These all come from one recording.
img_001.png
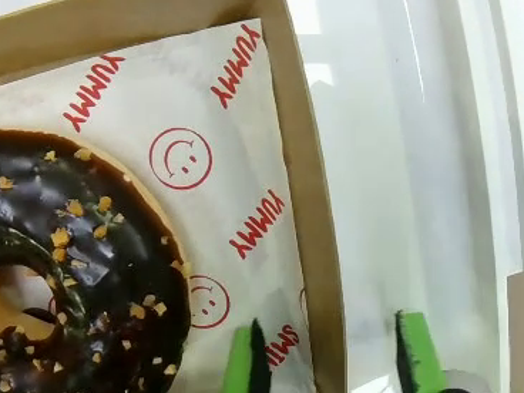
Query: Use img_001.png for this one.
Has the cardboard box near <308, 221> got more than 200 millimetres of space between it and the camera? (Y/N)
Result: N.
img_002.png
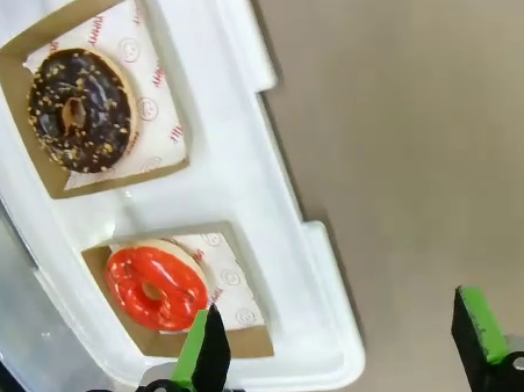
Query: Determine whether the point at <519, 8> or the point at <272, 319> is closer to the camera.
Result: point at <519, 8>
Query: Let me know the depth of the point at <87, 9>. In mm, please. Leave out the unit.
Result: 254
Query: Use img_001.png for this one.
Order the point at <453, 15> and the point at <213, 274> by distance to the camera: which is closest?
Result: point at <453, 15>
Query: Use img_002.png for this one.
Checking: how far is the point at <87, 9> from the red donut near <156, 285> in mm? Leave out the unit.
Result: 216
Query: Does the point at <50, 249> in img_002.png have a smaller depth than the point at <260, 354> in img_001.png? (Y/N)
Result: N.
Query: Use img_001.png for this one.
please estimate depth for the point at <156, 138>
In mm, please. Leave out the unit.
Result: 136
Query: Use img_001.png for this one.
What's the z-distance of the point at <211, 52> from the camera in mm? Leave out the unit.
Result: 130
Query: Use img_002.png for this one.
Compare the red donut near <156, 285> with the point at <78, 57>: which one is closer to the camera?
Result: point at <78, 57>
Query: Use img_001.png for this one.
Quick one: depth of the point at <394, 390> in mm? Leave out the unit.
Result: 157
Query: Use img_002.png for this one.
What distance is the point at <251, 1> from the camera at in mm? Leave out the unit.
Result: 249
